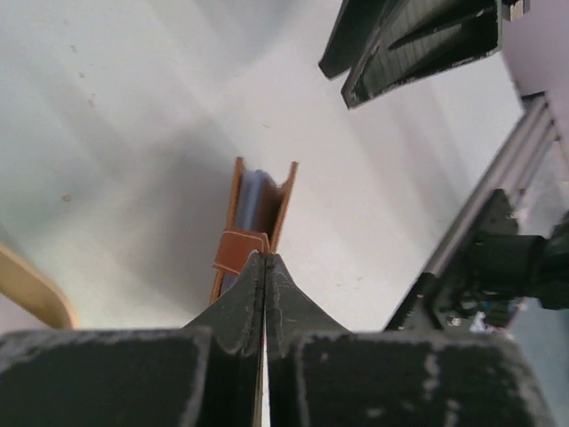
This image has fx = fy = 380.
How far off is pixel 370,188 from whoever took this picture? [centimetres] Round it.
Close to 35 centimetres.
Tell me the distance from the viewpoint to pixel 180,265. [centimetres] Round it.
Estimated at 24 centimetres.
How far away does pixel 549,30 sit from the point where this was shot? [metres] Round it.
Its depth is about 0.52 metres.
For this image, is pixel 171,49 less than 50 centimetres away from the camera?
Yes
